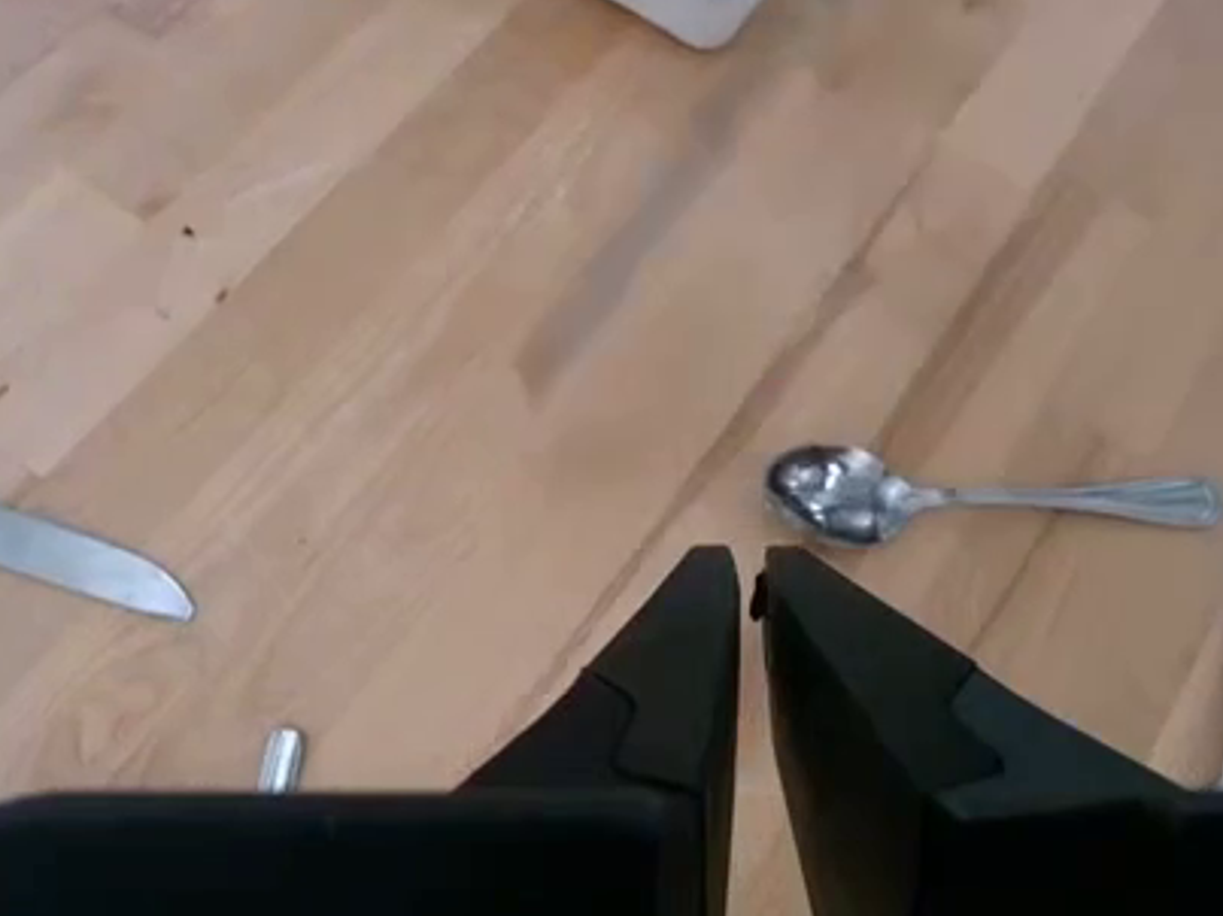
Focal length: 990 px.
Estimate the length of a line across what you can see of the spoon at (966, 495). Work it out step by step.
Actual size ≈ 17.7 cm
Endpoints: (766, 495), (1218, 495)
Size in pixels = 1218 - 766 = 452 px
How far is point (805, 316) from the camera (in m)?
0.392
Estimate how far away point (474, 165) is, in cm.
40.7
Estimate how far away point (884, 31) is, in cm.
44.4
